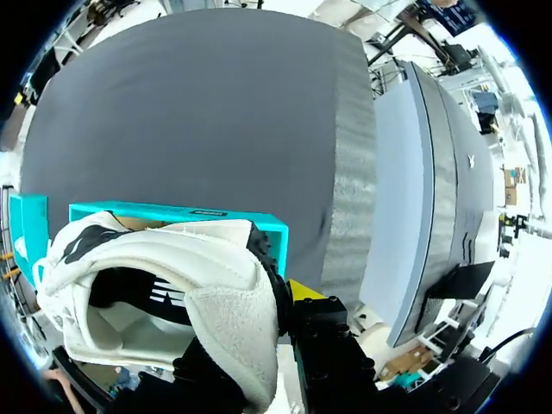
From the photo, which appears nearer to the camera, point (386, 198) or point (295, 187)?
point (295, 187)

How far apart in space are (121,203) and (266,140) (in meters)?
0.32

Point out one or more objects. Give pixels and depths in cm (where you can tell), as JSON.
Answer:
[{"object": "shoe", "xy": [173, 268], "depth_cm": 6.6}, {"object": "box", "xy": [173, 213]}]

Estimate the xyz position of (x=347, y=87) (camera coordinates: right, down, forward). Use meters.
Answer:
(0.188, -0.322, 0.367)

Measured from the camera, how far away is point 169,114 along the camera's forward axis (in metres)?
0.30

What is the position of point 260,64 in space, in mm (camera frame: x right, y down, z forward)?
(-33, -348, 327)

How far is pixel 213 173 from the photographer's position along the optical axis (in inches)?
13.00

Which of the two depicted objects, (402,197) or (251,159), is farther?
(402,197)

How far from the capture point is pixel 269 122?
13.44 inches

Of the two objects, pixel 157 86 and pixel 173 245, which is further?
pixel 157 86

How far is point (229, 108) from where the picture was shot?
32.5 centimetres

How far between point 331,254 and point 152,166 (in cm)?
43.0

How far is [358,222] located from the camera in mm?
391

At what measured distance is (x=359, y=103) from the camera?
0.38m

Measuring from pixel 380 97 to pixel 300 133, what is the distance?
27.68 inches

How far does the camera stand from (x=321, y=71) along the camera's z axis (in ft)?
1.16

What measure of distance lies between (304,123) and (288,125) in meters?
0.04

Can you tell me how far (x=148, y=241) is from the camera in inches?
2.85
